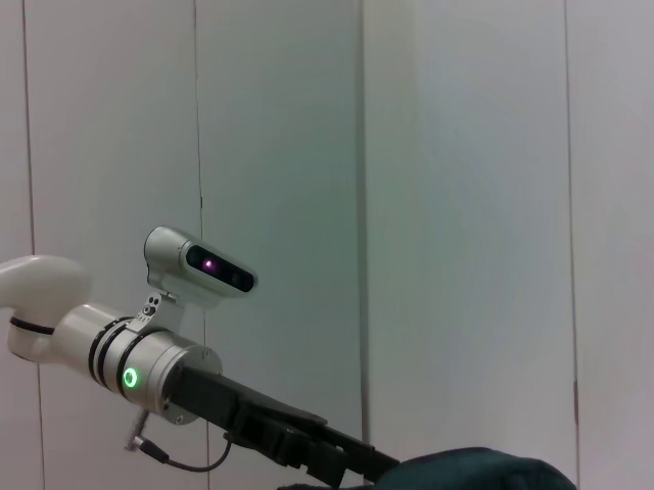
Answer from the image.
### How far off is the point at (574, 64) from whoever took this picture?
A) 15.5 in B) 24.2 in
B

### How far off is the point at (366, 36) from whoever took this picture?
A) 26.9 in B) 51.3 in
B

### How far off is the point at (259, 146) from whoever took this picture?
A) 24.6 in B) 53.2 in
B

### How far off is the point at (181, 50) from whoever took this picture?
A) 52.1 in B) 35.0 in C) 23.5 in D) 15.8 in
A

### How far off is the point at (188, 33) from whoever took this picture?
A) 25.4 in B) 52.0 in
B

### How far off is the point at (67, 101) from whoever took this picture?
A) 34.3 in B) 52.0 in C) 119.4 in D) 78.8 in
B

